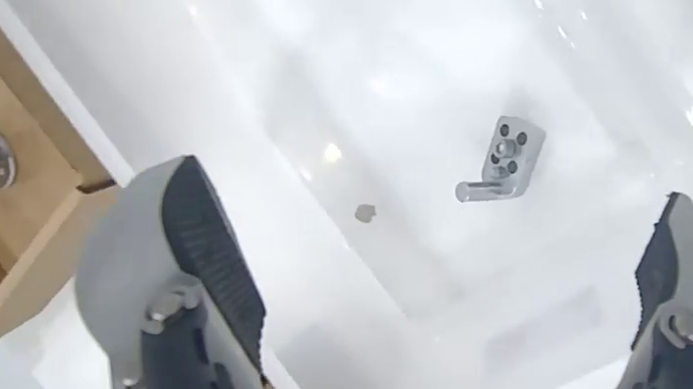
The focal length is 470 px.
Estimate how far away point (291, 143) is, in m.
0.271
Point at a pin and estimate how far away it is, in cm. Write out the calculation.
Pixel: (505, 158)
Endpoints: (482, 201), (532, 122)
Size in pixels = sqrt((532 - 482)**2 + (201 - 122)**2) = 93 px
True size ~ 4.6 cm
Depth = focal length * true size / size in pixels = 470 * 4.6 / 93 = 23.2 cm
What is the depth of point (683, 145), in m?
0.226
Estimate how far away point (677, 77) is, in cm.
21.9
